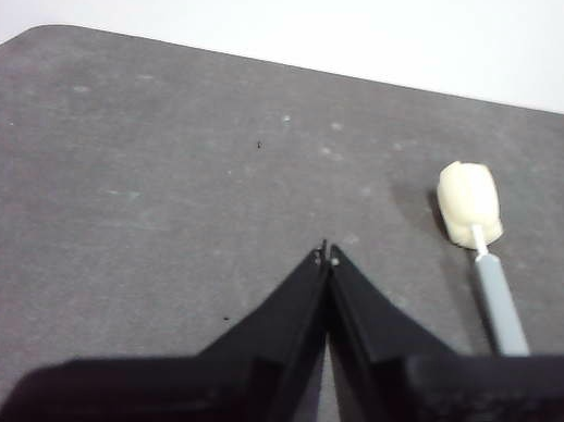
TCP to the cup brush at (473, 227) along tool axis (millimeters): 284
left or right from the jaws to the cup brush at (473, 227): right
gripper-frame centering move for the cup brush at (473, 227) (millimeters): 133 to the right, then 141 down
